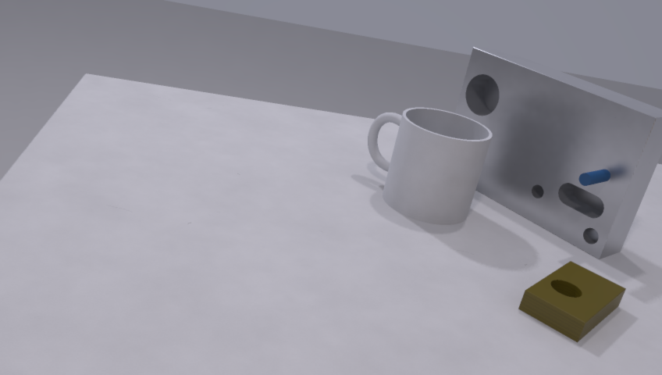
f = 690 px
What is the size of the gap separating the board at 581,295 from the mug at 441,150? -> 107 mm
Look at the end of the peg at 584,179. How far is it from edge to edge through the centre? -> 11 mm
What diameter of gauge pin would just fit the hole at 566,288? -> 24 mm
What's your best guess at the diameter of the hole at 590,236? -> 15 mm
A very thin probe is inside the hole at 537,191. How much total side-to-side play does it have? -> 14 mm
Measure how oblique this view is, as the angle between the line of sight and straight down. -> 67°
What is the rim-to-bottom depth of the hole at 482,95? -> 31 mm
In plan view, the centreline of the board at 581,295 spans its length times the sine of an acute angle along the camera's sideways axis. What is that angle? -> 37°
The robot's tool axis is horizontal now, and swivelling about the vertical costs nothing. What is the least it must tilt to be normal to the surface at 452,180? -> 0°
